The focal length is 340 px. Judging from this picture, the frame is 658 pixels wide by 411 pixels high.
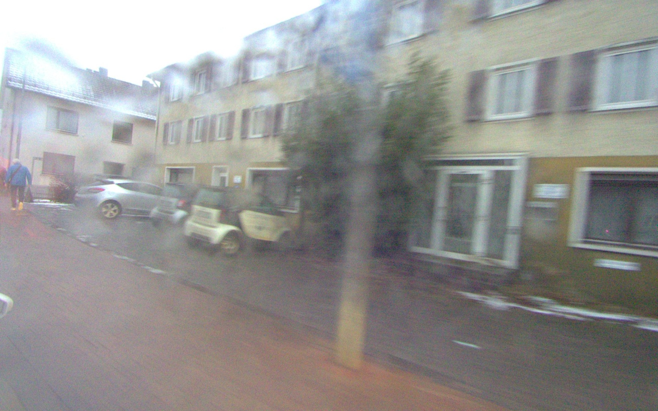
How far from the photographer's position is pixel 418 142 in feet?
22.3

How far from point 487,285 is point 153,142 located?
25168 mm

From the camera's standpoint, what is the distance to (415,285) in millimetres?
6809

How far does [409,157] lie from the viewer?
7402mm

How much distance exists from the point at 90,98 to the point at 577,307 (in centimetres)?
2754

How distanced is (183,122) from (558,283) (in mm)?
17967

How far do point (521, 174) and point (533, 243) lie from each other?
1514 mm

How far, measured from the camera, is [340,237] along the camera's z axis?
8.19m

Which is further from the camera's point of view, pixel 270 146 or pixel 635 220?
pixel 270 146

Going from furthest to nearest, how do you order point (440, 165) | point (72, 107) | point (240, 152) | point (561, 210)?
1. point (72, 107)
2. point (240, 152)
3. point (440, 165)
4. point (561, 210)

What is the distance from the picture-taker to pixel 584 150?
709cm

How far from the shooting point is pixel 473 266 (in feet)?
25.7

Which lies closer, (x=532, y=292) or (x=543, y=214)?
(x=532, y=292)

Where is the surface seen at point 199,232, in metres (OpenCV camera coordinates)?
(-3.05, 0.38, 7.88)

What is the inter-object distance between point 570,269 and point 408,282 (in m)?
3.46

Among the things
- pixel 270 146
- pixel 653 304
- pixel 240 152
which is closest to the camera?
pixel 653 304

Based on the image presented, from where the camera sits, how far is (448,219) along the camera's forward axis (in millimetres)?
8439

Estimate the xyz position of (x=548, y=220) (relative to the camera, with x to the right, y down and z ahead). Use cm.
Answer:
(475, 11, 739)

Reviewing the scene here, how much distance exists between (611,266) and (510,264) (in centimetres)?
177

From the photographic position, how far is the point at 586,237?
7.12 meters

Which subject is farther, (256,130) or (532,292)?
(256,130)

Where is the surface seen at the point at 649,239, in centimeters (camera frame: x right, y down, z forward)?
(626, 47, 665)

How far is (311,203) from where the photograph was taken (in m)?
8.88
